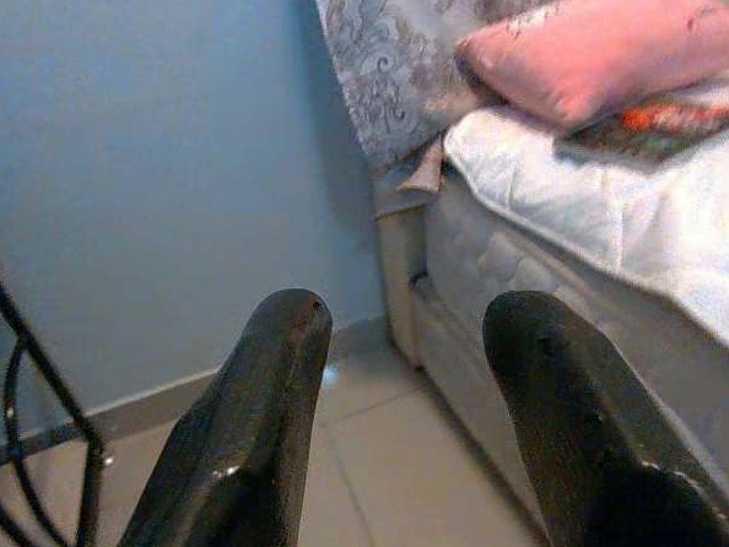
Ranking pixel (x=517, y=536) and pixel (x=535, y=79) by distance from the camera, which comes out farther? pixel (x=517, y=536)
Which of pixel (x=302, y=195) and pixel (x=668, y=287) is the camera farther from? pixel (x=302, y=195)
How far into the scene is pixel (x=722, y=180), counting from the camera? ~48.0 centimetres
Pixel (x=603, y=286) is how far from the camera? ~48.6 centimetres
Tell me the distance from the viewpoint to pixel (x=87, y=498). ~89.1 centimetres
